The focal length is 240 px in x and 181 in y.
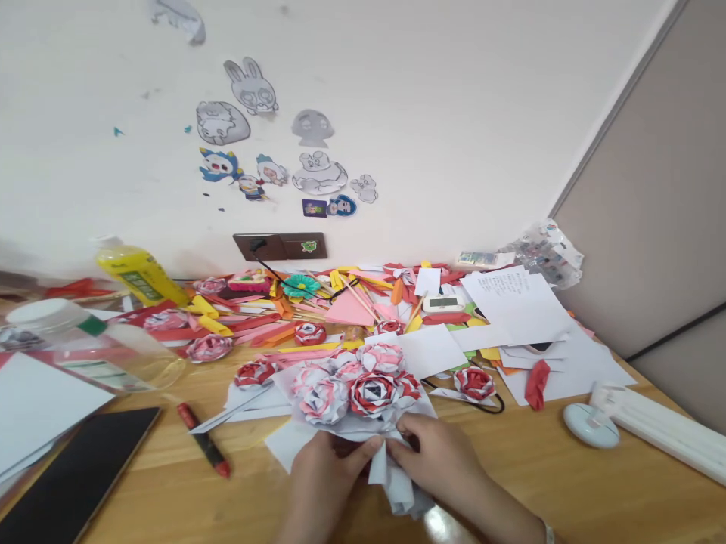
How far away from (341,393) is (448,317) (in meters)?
0.263

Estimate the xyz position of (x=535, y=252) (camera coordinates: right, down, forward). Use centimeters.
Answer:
(42.0, -6.2, 52.8)

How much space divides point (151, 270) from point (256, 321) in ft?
0.681

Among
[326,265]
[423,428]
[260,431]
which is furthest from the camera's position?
[326,265]

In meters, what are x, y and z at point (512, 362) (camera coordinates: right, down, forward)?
(0.244, 0.198, 0.361)

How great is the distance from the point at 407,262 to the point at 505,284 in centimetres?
24.5

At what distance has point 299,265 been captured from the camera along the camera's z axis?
23.56 inches

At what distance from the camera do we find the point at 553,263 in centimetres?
49.1

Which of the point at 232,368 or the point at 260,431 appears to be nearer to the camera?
the point at 260,431

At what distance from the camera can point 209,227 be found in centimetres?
51.3

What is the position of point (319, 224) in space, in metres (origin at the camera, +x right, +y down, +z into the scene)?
(-0.086, -0.129, 0.516)

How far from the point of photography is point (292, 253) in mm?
561

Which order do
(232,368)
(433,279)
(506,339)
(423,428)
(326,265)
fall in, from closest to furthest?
(423,428), (506,339), (232,368), (433,279), (326,265)

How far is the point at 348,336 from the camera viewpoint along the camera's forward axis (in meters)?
0.434

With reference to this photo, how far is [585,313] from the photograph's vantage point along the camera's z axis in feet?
1.415

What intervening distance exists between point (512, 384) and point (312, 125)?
0.610 m

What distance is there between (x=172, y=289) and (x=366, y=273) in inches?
14.81

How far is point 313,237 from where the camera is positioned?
53.0 cm

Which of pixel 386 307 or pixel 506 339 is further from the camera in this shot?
pixel 386 307

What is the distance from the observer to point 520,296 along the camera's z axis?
0.459 meters

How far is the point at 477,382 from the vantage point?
318 mm

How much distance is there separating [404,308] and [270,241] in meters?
0.331

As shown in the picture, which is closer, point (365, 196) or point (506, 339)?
point (506, 339)
